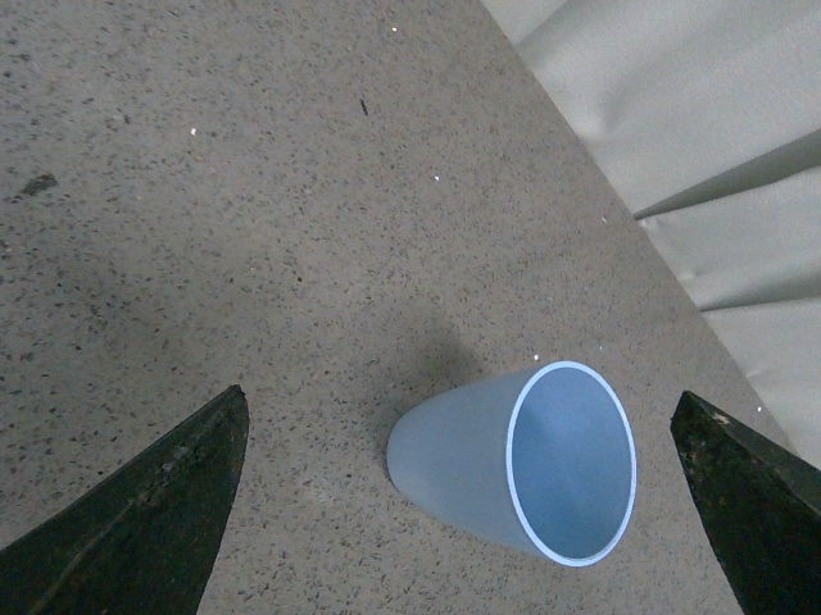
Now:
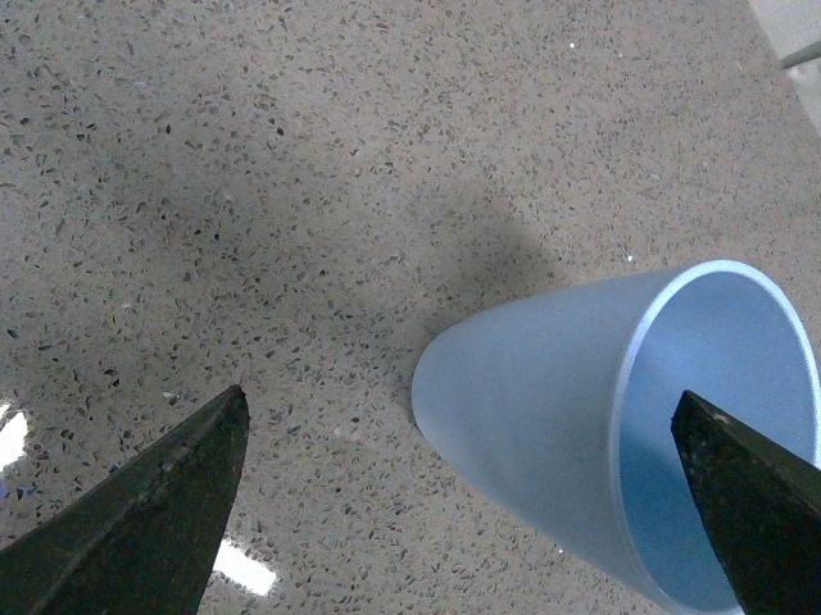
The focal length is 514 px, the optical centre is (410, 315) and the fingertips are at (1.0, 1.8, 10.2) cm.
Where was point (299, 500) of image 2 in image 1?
[311, 534]
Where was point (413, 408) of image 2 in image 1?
[388, 466]
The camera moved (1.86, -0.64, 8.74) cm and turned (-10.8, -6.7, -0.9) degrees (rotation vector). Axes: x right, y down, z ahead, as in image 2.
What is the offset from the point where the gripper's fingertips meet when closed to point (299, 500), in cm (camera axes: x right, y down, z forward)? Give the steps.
Same point in image 1: (311, 534)
Lens distortion: small
Corrected for the turn = (311, 534) rotated by (10.8, 6.7, 0.9) degrees = (374, 423)
Disparity in y = 423 - 500 = -77 px
Pixels from centre = 423 - 315 = 108 px
Depth = (focal length × move down - pixels from centre × move ahead) / disparity = (514 × (-0.64) - 108 × 8.74) / (-77) = (-328.96 - 943.92) / (-77) = -1272.88 / (-77) = 16.5 cm
Right of the camera = (x - centre x) × depth / focal length = (299 - 410) × 16.5 / 514 = -3.6 cm
Down from the camera = (y - centre y) × depth / focal length = (500 - 315) × 16.5 / 514 = 5.9 cm
Offset = (right, down, depth) - fingertips = (-3.6, 5.9, 16.5) - (1.0, 1.8, 10.2) = (-4.6, 4.1, 6.3) cm
Between the fingers? no
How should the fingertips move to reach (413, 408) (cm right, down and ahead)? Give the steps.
Same point in image 1: (388, 466)
Lens distortion: small
Corrected for the turn = (388, 466) rotated by (10.8, 6.7, 0.9) degrees = (447, 365)
Disparity in y = 365 - 408 = -43 px
Pixels from centre = 365 - 315 = 50 px
Depth = (focal length × move down - pixels from centre × move ahead) / disparity = (514 × (-0.64) - 50 × 8.74) / (-43) = (-328.96 - 437) / (-43) = -765.96 / (-43) = 17.8 cm
Right of the camera = (x - centre x) × depth / focal length = (413 - 410) × 17.8 / 514 = 0.1 cm
Down from the camera = (y - centre y) × depth / focal length = (408 - 315) × 17.8 / 514 = 3.2 cm
Offset = (right, down, depth) - fingertips = (0.1, 3.2, 17.8) - (1.0, 1.8, 10.2) = (-0.9, 1.4, 7.6) cm
Between the fingers? no
